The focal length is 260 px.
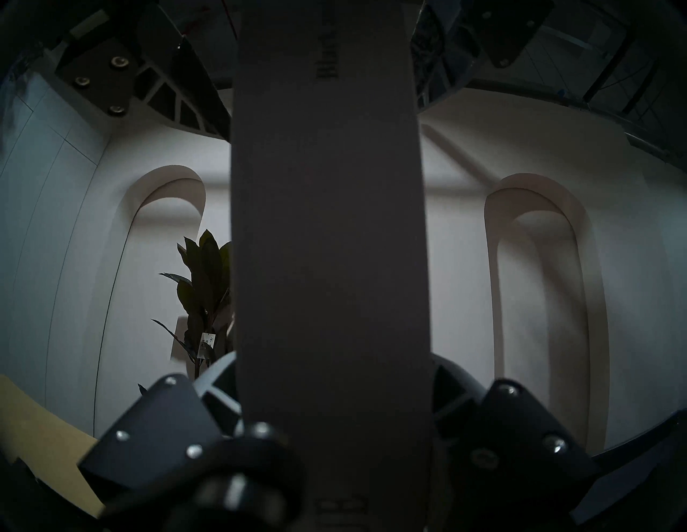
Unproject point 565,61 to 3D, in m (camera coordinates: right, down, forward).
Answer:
(2.428, -2.201, 2.040)

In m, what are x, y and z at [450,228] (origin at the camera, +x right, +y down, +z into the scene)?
(0.657, -0.219, 1.516)

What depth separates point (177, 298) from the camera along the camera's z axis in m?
1.695

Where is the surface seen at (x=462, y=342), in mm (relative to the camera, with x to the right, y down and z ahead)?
(642, 403, 1325)

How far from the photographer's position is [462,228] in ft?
4.960

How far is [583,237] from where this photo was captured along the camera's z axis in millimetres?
1540

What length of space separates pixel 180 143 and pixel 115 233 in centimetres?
86.0

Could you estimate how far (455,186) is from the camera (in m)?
1.601

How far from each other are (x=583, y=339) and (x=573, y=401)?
0.402 m

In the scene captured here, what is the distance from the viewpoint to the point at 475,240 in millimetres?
1483

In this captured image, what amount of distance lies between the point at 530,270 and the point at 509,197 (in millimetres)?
552

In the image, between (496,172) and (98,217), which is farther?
(98,217)

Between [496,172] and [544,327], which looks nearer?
[544,327]

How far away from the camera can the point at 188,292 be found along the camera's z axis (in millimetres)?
1217

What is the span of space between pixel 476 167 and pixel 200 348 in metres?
1.946

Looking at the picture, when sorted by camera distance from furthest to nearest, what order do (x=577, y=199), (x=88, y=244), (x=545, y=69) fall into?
(x=545, y=69)
(x=88, y=244)
(x=577, y=199)

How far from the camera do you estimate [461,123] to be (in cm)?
175.4

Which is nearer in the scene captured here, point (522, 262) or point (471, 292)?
point (471, 292)

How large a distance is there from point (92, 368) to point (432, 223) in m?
2.560

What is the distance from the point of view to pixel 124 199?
1802 mm

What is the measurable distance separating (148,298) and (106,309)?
0.411 metres

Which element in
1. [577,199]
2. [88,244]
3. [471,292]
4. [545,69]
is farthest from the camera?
[545,69]

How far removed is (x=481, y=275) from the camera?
141.9 cm
